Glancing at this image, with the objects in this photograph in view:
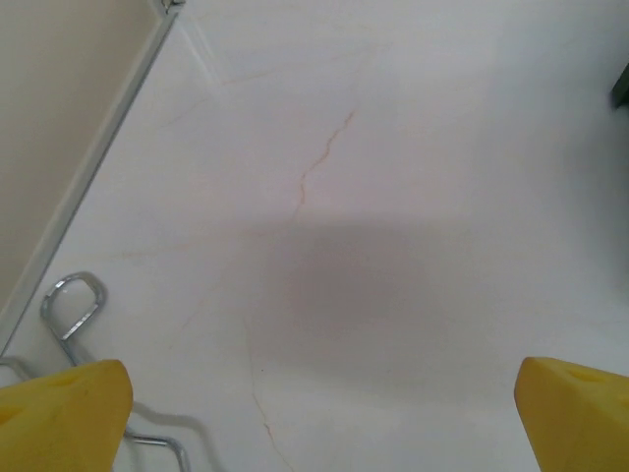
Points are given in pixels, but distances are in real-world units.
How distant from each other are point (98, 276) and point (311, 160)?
0.553 feet

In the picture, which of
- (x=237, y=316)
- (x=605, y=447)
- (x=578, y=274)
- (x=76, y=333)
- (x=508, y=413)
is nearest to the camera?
(x=605, y=447)

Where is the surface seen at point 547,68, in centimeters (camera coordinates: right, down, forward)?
(15.9, -11.4, 26.1)

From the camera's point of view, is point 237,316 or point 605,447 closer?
point 605,447

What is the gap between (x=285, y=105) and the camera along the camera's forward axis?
30.3cm

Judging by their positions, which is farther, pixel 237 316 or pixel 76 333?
pixel 76 333

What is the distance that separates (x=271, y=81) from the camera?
1.052 feet

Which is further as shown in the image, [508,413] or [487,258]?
[487,258]

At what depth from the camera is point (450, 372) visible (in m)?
0.189

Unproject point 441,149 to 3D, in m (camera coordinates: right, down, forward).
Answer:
(0.082, -0.055, 0.250)

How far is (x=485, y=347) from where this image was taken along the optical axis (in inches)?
7.49

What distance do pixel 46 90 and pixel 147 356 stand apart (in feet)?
0.906

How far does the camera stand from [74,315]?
25.3cm

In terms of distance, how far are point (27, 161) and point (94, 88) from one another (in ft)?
0.363

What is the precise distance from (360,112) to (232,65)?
0.138 m

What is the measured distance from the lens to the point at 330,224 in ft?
0.799

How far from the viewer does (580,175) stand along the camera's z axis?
0.722 ft

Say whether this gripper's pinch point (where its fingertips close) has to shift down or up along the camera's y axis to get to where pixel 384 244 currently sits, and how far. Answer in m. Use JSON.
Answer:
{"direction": "up", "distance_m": 0.030}

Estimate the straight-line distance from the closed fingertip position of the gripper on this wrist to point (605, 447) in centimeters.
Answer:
5.6

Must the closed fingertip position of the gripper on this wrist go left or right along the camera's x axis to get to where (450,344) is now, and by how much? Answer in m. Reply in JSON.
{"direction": "right", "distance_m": 0.067}

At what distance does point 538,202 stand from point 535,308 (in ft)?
0.208

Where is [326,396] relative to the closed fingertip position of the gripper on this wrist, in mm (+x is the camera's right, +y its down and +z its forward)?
(4, 47, 103)

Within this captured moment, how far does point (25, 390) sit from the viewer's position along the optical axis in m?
0.076

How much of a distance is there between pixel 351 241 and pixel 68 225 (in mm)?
224

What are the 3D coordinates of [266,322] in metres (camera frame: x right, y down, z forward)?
(-0.028, 0.050, 0.223)

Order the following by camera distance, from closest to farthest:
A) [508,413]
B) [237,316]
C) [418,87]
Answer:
[508,413]
[237,316]
[418,87]

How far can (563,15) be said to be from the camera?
0.918 feet
